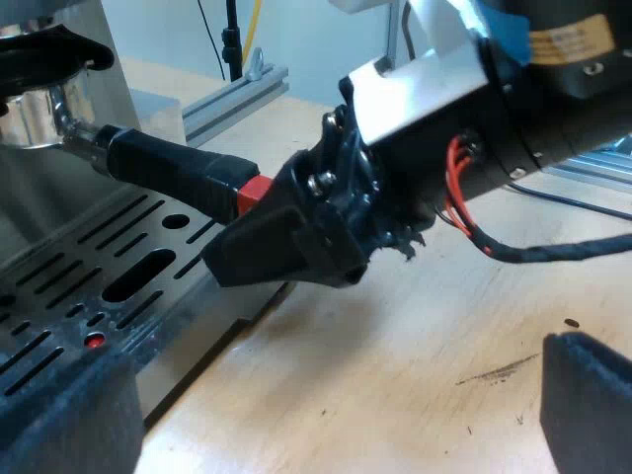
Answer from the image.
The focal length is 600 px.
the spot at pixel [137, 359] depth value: 31.9 cm
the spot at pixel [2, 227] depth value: 36.5 cm
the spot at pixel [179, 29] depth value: 115.2 cm
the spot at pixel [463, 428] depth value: 35.0 cm
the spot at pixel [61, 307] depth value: 34.4 cm
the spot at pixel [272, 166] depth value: 59.5 cm
